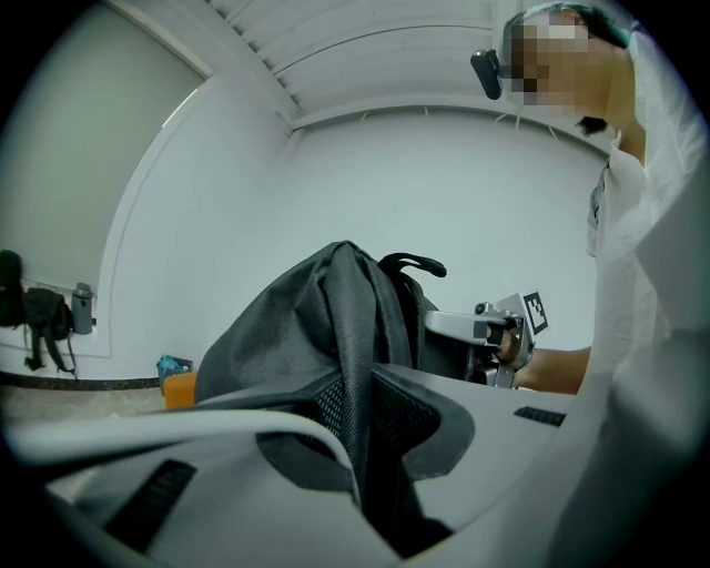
Estimate the distance between the camera and the point at (237, 304). (in inches) Tell me briefly.
Answer:
The camera is 49.9 inches from the point at (237, 304).
Tell me how far into the scene the point at (504, 343) sits, measured from the camera. (in inches) Tell me briefly.
Answer:
Somewhere near 6.4 inches.
how far the point at (504, 343) from the point at (214, 315)
(in inches) Tell me briefly.
Answer:
Somewhere around 64.6 inches.
Work out whether the point at (449, 242) or the point at (328, 172) is the more distant one. Tell me briefly.
Answer:
Looks like the point at (328, 172).
Could you work out the distance between the point at (237, 304) and the point at (405, 223) in inches? Tell me briefly.
Answer:
It comes to 57.3 inches.
How far back from the lens is the point at (442, 217) in inches? Tell me briefly.
Answer:
I'd say 35.4 inches.
Which is farther away in this picture, the point at (214, 315) or the point at (405, 223)? Tell me briefly.
Answer:
The point at (214, 315).
